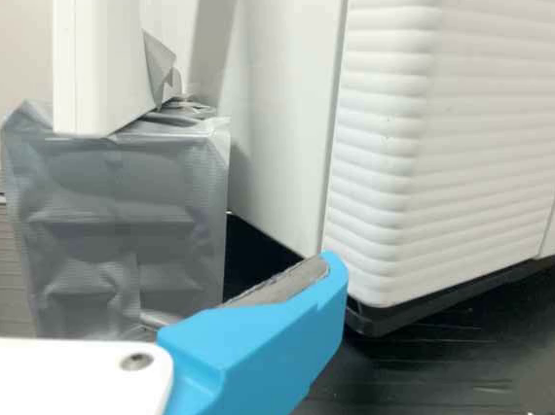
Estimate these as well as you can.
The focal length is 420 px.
[INFO] estimated 3D distance, the spot at [379, 284] to the spot at [294, 84]: 10.3 centimetres
[INFO] the spot at [379, 284] observed depth: 18.5 centimetres
[INFO] the spot at [233, 229] depth (from camera): 35.4 centimetres
[INFO] the spot at [221, 237] observed depth: 19.9 centimetres
[INFO] distance from camera to the spot at [410, 269]: 18.7 centimetres
[INFO] range the spot at [221, 237] to the spot at [233, 229]: 15.6 centimetres
[INFO] point-to-point distance the spot at [499, 293]–the spot at [410, 269]: 12.9 centimetres
